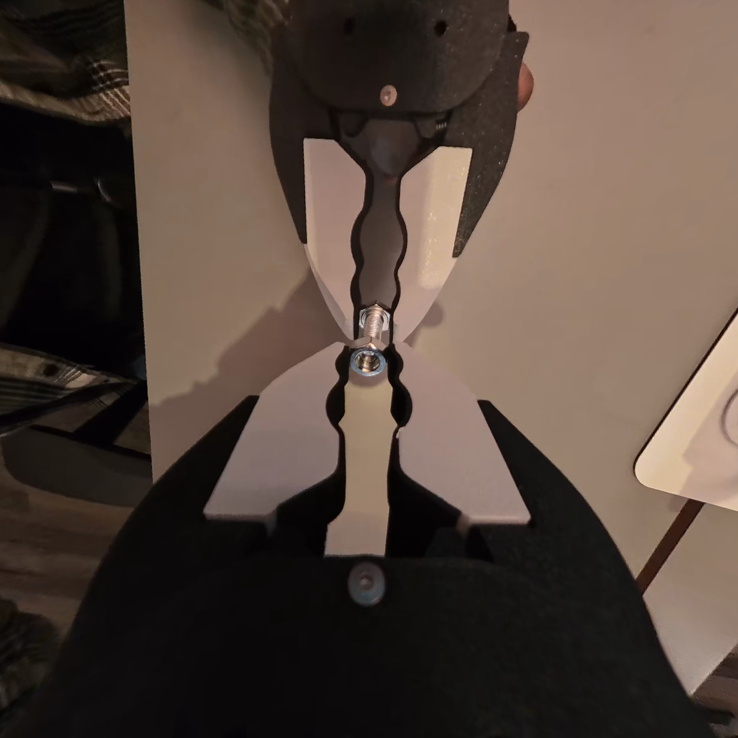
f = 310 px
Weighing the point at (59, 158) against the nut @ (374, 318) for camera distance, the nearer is the nut @ (374, 318).
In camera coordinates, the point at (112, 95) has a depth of 0.255 m.
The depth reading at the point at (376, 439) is 0.322 m.
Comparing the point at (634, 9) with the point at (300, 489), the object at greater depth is the point at (634, 9).
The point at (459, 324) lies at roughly 0.280 m from the camera.
